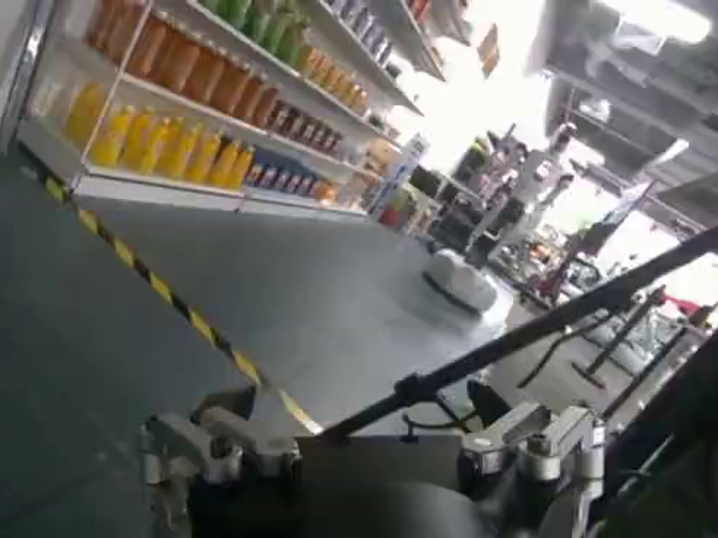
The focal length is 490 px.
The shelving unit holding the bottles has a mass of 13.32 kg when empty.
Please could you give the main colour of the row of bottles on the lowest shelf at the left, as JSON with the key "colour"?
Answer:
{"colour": "yellow"}
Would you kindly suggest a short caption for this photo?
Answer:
Tilted view of stocked shelves and robotic equipment
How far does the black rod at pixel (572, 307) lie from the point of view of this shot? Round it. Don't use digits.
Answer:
fifty-three centimetres
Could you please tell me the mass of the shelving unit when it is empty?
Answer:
The shelving unit has a mass of 13.32 kg when empty.
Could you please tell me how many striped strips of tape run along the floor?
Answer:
There is one striped strip of tape on the floor.
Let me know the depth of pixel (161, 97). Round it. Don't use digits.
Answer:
one hundred ninety-two centimetres
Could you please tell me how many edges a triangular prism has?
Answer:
Nine edges
